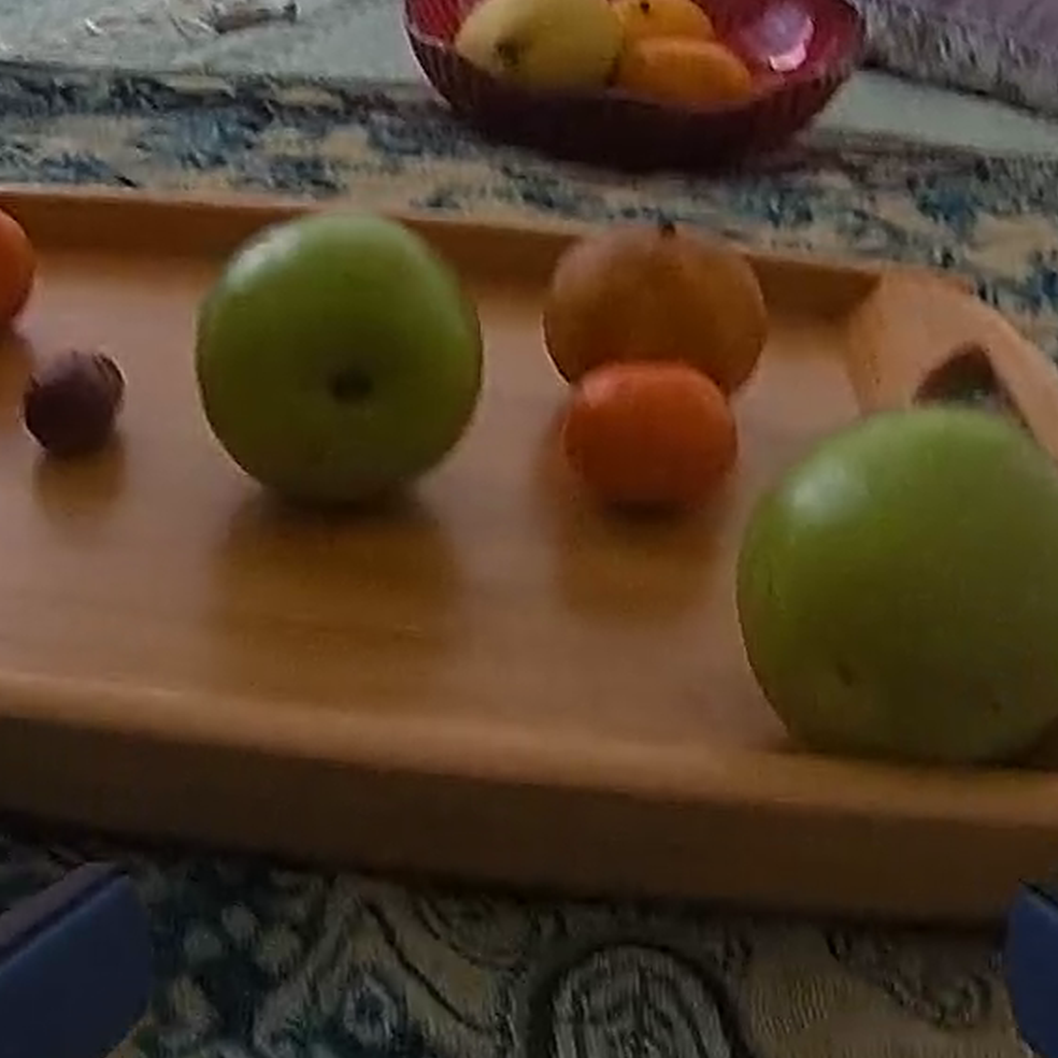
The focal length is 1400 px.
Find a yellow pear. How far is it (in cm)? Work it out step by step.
Pixel: (543, 32)
Endpoints: (477, 2), (617, 55)
Apparent span = √((617 − 477)² + (55 − 2)²) = 150 px
Actual span ≈ 6.7 cm
Distance from the camera = focal length × actual span ÷ apparent span = 1400 × 6.7 ÷ 150 = 62.5 cm
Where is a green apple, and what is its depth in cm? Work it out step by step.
Pixel: (335, 335)
Endpoints: (339, 212), (339, 505)
Apparent span = 505 − 212 = 293 px
Actual span ≈ 5.6 cm
Distance from the camera = focal length × actual span ÷ apparent span = 1400 × 5.6 ÷ 293 = 26.8 cm
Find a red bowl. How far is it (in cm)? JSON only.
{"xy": [771, 6], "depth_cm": 65.8}
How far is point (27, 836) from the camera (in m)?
0.194
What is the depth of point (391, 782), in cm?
18.6
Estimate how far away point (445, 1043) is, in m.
0.170
